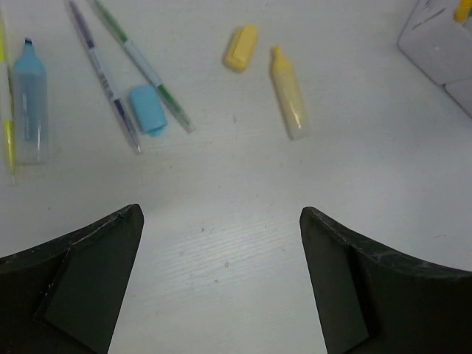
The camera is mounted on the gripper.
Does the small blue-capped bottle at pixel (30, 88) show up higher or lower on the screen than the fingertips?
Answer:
higher
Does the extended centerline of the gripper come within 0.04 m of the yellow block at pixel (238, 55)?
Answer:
yes
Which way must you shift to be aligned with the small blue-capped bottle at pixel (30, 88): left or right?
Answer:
left
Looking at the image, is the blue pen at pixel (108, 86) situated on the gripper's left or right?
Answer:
left
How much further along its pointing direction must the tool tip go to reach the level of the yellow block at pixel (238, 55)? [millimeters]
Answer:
195
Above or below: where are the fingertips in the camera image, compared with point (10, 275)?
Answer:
above
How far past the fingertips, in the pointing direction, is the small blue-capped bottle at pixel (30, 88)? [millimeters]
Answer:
125
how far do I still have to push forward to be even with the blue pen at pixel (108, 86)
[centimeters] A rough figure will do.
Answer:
15
